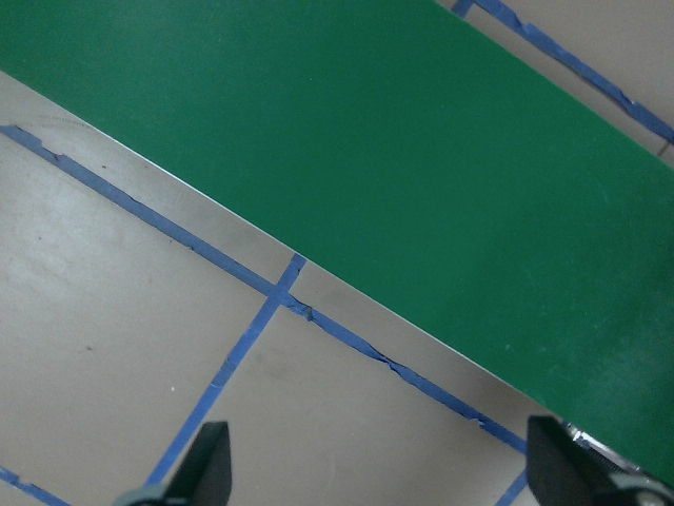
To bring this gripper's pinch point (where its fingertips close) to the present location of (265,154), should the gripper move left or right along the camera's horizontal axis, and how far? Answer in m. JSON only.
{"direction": "left", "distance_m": 0.051}

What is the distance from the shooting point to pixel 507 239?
272mm

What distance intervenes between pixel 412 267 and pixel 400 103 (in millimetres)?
88

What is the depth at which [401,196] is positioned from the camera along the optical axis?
0.267 metres

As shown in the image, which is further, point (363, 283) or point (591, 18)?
point (591, 18)

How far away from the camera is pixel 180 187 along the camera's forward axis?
1.108 feet

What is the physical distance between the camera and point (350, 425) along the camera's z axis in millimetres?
372

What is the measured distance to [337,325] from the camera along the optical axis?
357 millimetres

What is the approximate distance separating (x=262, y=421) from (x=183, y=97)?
239 millimetres

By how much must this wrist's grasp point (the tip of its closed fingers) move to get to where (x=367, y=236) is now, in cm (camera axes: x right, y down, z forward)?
(0.4, -6.7, 11.1)

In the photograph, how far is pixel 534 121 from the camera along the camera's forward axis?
0.849 ft

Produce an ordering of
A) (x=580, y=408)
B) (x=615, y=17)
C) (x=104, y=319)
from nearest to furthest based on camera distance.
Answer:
(x=580, y=408)
(x=615, y=17)
(x=104, y=319)

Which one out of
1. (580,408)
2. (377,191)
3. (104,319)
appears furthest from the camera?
(104,319)

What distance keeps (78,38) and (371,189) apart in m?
0.171

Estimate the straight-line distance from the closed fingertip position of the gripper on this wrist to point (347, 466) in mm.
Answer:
243

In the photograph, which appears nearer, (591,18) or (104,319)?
(591,18)

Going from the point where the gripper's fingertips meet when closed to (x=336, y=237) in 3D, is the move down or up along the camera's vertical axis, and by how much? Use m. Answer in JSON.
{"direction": "up", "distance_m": 0.066}

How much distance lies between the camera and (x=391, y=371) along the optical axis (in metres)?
0.363

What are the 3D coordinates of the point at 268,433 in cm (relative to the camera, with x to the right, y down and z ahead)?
(-5.4, 13.7, 37.3)

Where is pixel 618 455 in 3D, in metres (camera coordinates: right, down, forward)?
(0.170, 0.124, 0.297)

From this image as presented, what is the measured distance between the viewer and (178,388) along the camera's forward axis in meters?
0.366

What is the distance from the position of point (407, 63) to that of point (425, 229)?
0.287ft

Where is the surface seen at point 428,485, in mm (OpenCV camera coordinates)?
(69, 181, 381)

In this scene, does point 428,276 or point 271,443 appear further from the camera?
point 271,443

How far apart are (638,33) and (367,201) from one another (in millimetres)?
220

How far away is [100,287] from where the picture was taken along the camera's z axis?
35.1cm

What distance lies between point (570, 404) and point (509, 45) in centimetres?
22.8
